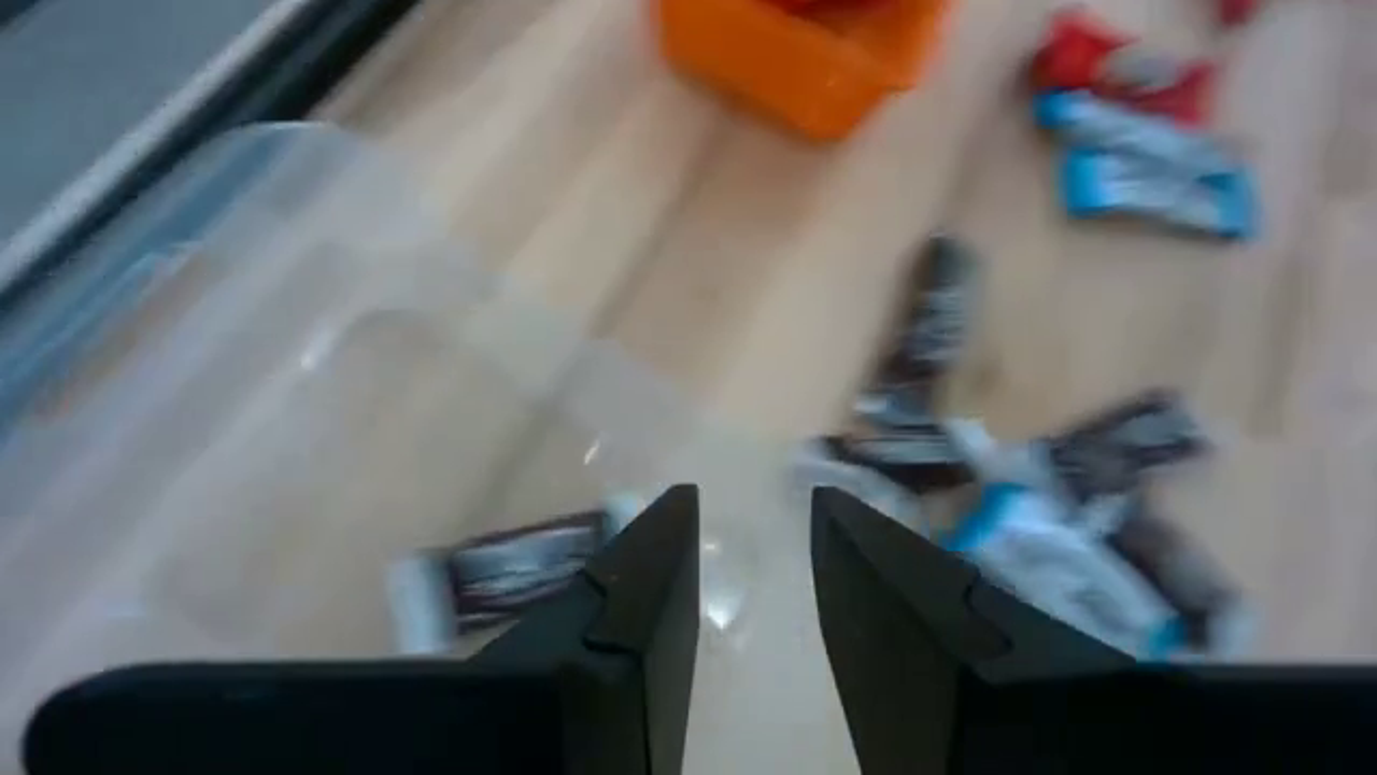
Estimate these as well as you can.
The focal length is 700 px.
The dark brown candy bar at (1141,438) is at a depth of 27.6cm.
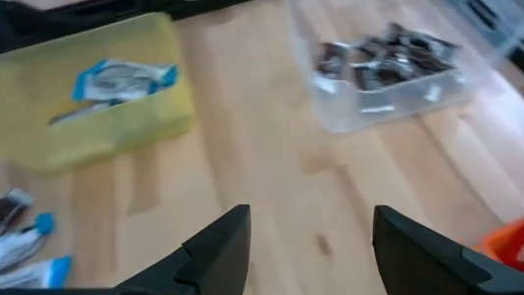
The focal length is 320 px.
The dark brown candy bar at (333,61) is at a depth of 35.8cm.
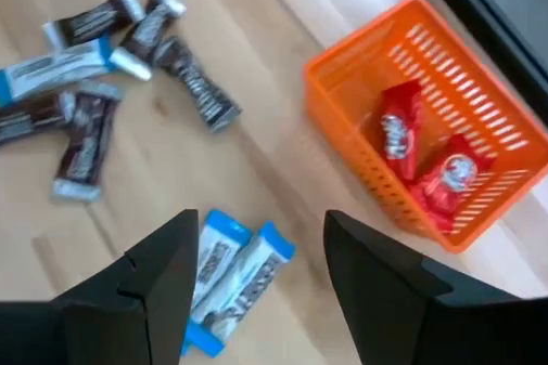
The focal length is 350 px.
The dark brown bar at (39,114) is at a depth of 25.5cm.
